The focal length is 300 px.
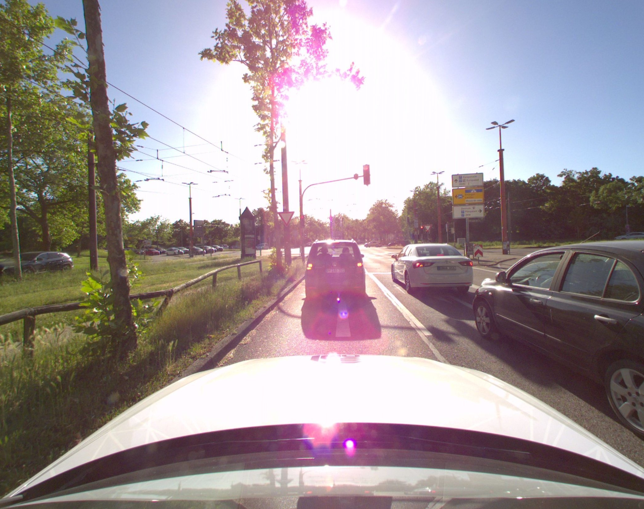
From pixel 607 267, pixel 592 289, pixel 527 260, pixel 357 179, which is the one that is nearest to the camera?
pixel 607 267

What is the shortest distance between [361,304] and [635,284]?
5372 millimetres

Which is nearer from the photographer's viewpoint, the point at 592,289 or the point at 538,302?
the point at 592,289

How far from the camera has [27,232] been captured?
36.8m

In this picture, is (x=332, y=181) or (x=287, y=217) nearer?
(x=287, y=217)

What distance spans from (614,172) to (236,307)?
7715cm

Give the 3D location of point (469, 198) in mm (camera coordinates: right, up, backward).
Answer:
(10839, 4104, -21585)

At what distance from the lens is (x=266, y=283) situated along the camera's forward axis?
9695mm

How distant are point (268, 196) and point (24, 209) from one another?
31.1 meters

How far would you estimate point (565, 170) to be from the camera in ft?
201

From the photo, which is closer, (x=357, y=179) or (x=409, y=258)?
(x=409, y=258)

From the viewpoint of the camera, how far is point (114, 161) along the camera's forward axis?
3709 mm

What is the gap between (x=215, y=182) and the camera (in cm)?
2270

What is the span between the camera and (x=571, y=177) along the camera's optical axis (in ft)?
193

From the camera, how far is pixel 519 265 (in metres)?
4.10

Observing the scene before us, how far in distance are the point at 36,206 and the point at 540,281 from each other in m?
41.3

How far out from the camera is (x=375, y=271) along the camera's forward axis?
15635 millimetres

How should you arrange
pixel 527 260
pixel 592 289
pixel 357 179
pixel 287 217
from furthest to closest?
pixel 357 179, pixel 287 217, pixel 527 260, pixel 592 289

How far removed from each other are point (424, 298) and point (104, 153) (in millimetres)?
7285

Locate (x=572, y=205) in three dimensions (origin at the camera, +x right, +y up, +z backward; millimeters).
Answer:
(51282, 9918, -59474)

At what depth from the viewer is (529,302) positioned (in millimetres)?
3596

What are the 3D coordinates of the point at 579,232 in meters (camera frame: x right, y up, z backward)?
(50.00, 4.15, -56.62)

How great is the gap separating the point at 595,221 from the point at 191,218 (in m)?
75.6
